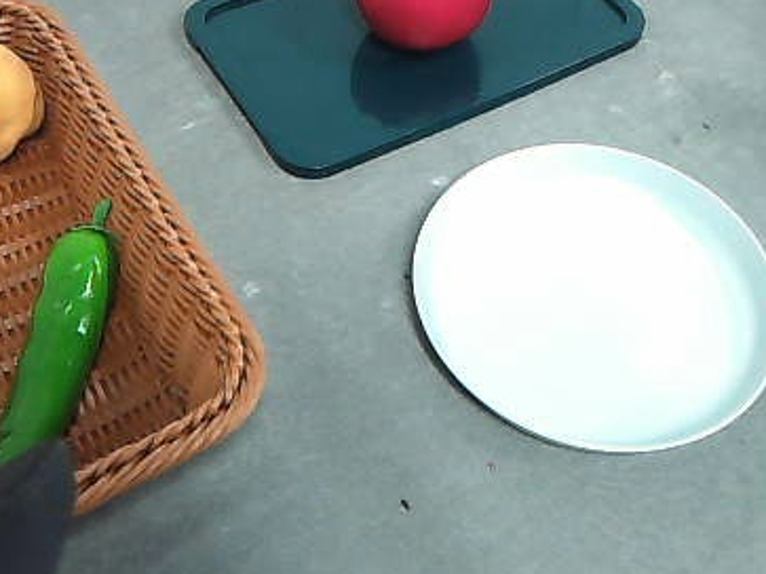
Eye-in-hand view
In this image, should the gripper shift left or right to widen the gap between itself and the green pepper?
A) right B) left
A
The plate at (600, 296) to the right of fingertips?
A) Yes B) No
A
